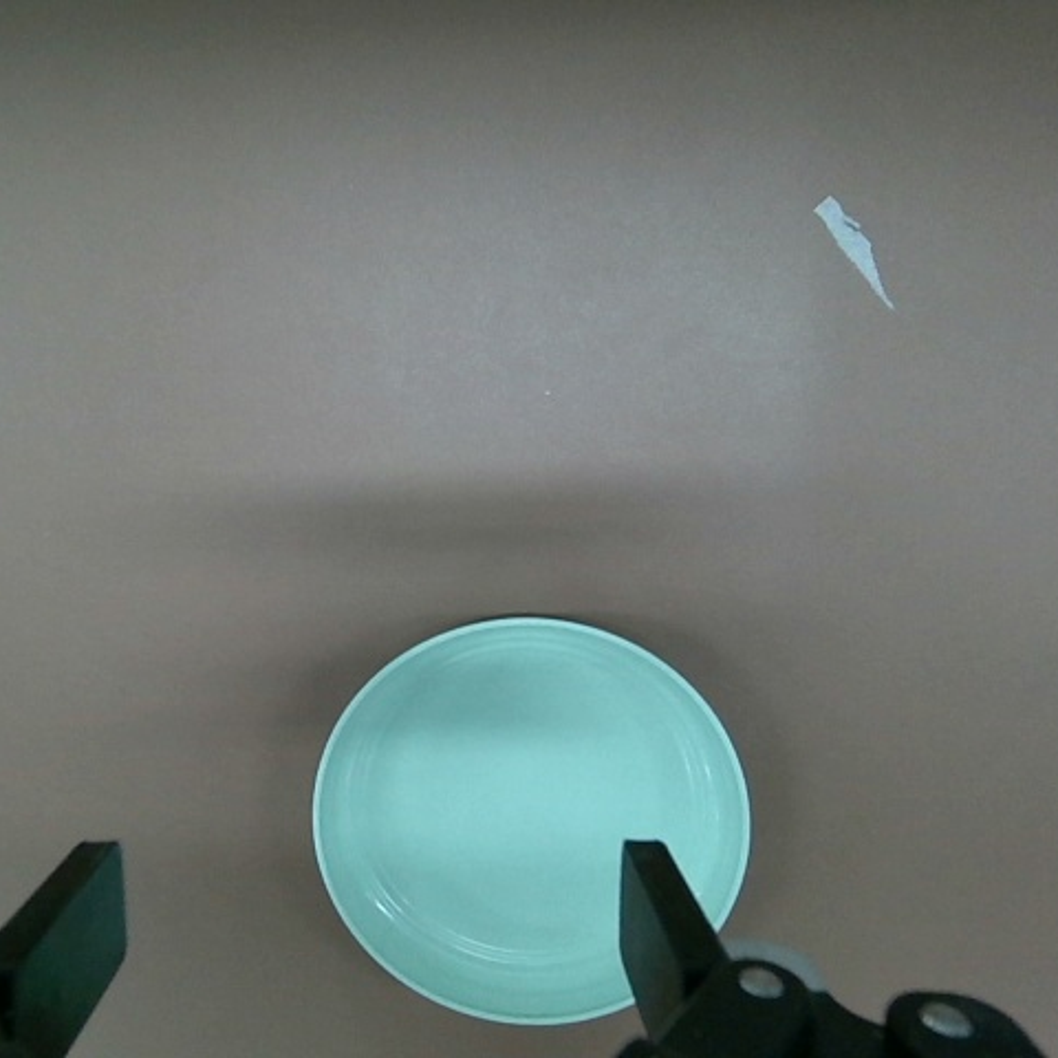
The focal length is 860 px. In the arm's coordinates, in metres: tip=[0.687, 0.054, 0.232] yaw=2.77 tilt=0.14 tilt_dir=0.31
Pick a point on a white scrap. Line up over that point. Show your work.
White scrap: at (854, 243)
Where the gripper would land: (460, 582)
Gap right in the image ≈ 0.170 m
Gap up in the image ≈ 0.147 m
Image right, in the arm's axes = (cos(yaw), sin(yaw)) = (cos(2.77), sin(2.77)) = (-0.932, 0.363)
Image up, in the arm's axes = (-sin(yaw), cos(yaw)) = (-0.363, -0.932)
Move = gap right × image right + gap up × image up = 0.170 × (-0.932, 0.363) + 0.147 × (-0.363, -0.932) = (-0.212, -0.075) m
Goal = tip + move = (0.687, 0.054) + (-0.212, -0.075) = (0.475, -0.021) m
Length of the move = √((-0.212)² + (-0.075)²) = 0.225 m
Lined up already (within 0.02 m)? 0.225 ≥ 0.02, so no
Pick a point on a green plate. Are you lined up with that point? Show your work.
Green plate: at (525, 814)
Where the gripper would land: (460, 582)
Gap right in the image ≈ 0.031 m
Gap up in the image ≈ -0.112 m
Image right, in the arm's axes = (cos(yaw), sin(yaw)) = (cos(2.77), sin(2.77)) = (-0.932, 0.363)
Image up, in the arm's axes = (-sin(yaw), cos(yaw)) = (-0.363, -0.932)
Move = gap right × image right + gap up × image up = 0.031 × (-0.932, 0.363) + (-0.112) × (-0.363, -0.932) = (0.012, 0.116) m
Goal = tip + move = (0.687, 0.054) + (0.012, 0.116) = (0.699, 0.170) m
Length of the move = √(0.012² + 0.116²) = 0.117 m
Lined up (within 0.02 m)? 0.117 ≥ 0.02, so no
